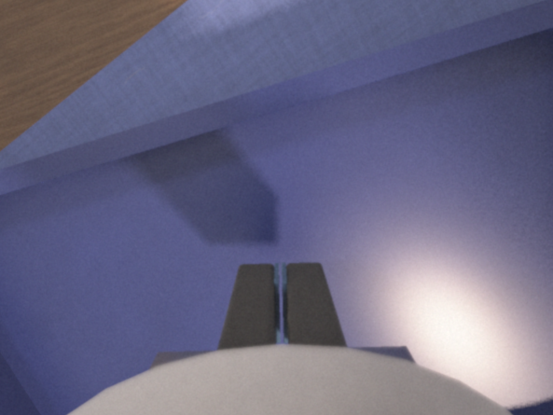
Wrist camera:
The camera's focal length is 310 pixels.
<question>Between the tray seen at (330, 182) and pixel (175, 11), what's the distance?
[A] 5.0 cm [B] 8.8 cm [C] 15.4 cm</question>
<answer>B</answer>
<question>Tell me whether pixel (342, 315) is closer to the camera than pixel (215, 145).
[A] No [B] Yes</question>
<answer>A</answer>
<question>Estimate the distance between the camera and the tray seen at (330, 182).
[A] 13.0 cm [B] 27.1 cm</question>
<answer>A</answer>
